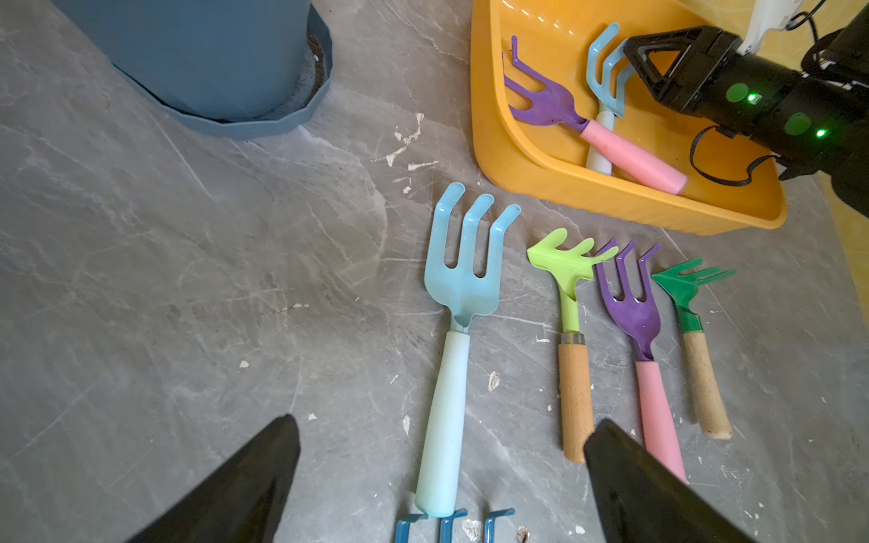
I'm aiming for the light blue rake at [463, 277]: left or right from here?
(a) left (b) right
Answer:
b
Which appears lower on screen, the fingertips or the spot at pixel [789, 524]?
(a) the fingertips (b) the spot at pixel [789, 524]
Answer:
b
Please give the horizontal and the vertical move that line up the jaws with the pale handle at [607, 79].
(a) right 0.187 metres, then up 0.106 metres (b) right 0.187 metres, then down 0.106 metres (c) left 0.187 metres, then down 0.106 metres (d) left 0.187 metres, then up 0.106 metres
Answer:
a
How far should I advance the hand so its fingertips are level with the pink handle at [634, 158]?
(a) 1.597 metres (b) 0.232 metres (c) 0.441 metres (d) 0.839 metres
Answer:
b
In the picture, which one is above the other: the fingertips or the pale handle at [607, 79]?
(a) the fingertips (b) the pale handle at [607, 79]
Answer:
b
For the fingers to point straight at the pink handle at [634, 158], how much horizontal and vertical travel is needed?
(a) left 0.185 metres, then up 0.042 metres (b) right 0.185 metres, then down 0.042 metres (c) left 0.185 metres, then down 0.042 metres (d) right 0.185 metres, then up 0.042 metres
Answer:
d
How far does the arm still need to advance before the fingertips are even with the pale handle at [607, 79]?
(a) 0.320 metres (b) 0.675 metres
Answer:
a
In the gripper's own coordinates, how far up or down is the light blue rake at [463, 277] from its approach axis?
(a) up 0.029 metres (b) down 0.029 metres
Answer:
b
